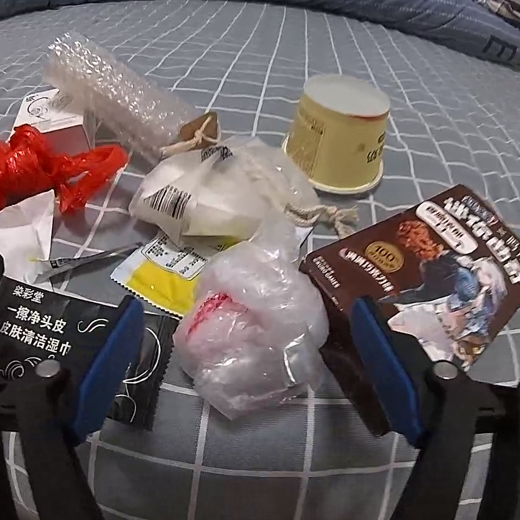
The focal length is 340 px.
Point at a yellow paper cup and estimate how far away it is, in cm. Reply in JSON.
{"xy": [337, 133], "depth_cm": 21.4}
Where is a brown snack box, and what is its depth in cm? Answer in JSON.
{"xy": [432, 275], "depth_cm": 14.5}
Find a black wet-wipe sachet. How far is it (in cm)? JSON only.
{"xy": [42, 329], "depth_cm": 14.8}
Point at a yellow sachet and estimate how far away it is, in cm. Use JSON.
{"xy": [161, 275], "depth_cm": 18.4}
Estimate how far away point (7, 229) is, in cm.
17.7
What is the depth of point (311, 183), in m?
0.241
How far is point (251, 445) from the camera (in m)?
0.127
